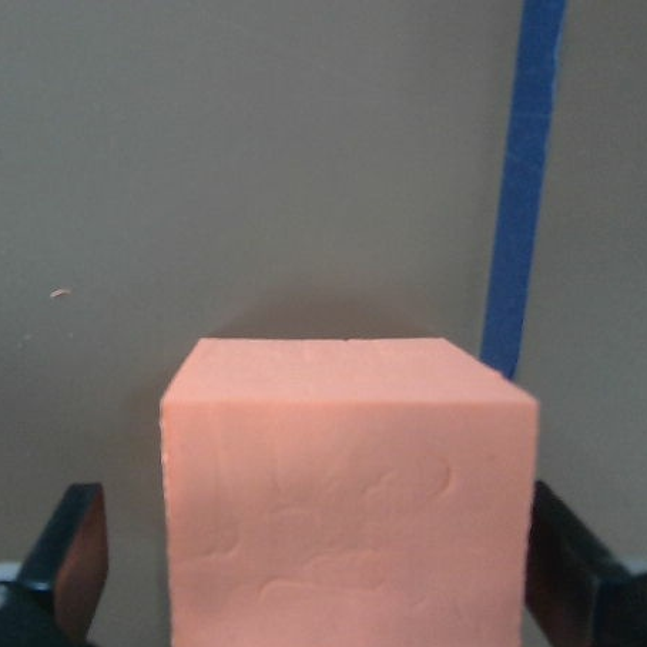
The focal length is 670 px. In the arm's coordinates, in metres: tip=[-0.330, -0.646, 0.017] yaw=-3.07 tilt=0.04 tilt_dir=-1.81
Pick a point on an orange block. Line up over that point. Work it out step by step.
Orange block: at (349, 478)
Where the gripper would land: (303, 501)
Error right in the image ~ 0.005 m
Error up in the image ~ 0.023 m
Image right, in the arm's axes = (cos(yaw), sin(yaw)) = (cos(-3.07), sin(-3.07)) = (-0.997, -0.072)
Image up, in the arm's axes = (-sin(yaw), cos(yaw)) = (0.072, -0.997)
Move = error right * image right + error up * image up = 0.005 * (-0.997, -0.072) + 0.023 * (0.072, -0.997) = (-0.003, -0.023) m
Goal = tip + move = (-0.330, -0.646) + (-0.003, -0.023) = (-0.333, -0.669) m
Length of the move = sqrt((-0.003)**2 + (-0.023)**2) = 0.023 m
Lined up before the move (within 0.02 m)? 0.023 >= 0.02, so no
